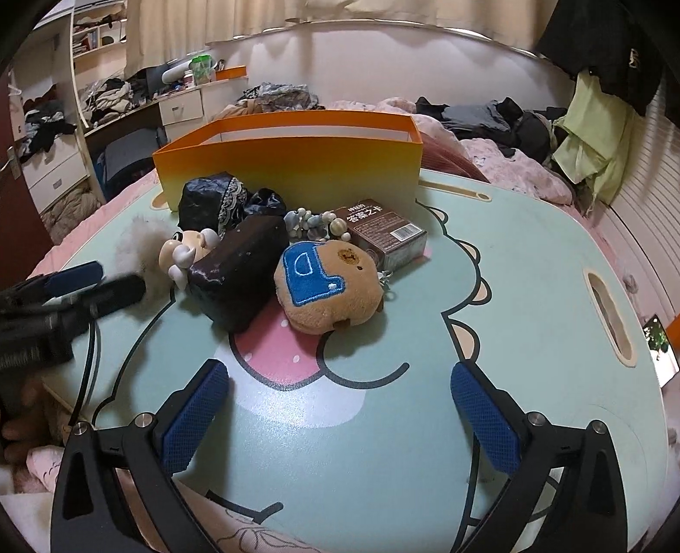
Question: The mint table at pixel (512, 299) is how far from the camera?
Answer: About 5.7in.

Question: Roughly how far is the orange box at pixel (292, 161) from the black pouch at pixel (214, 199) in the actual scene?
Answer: About 2.4in.

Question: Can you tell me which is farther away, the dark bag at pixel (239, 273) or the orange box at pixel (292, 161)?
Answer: The orange box.

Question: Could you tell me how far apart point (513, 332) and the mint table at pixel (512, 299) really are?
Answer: About 1.1in.

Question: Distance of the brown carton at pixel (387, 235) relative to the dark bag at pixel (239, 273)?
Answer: About 3.5in.

